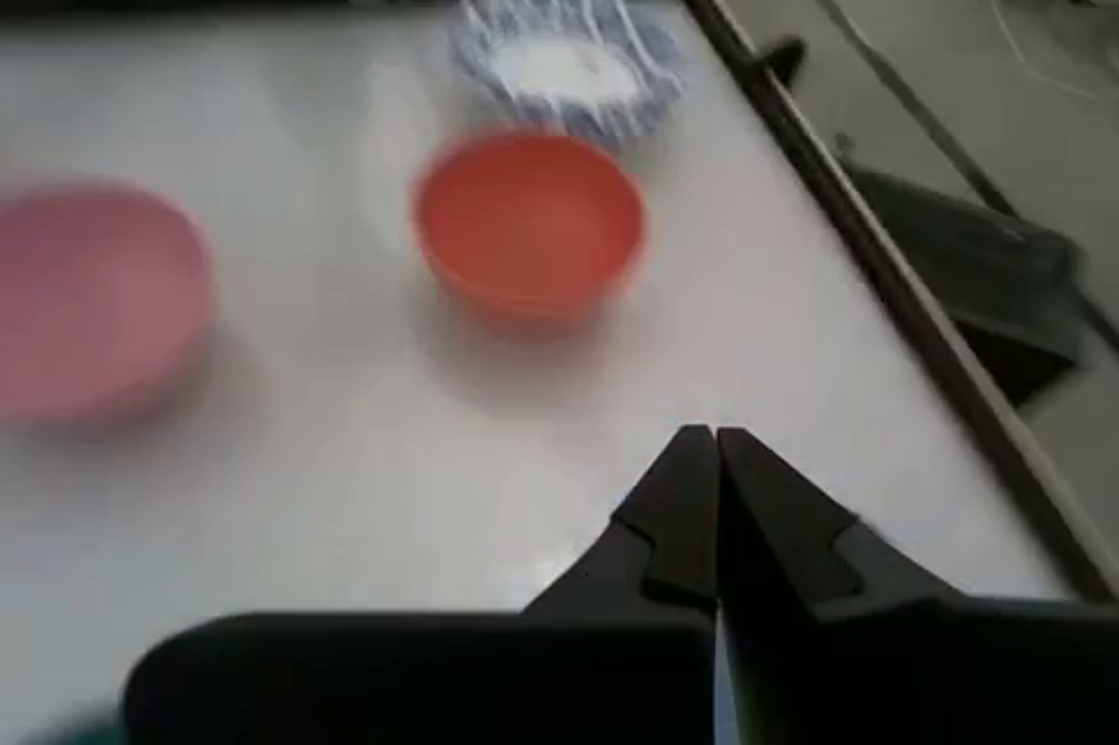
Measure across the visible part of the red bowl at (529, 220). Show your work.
Physical span ≈ 15.9 cm
Opposite edges: (414, 222), (643, 235)
Apparent span = √((643 − 414)² + (235 − 222)²) = 229 px
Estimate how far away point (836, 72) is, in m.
2.16
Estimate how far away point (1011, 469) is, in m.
0.55
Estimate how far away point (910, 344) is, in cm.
61.6
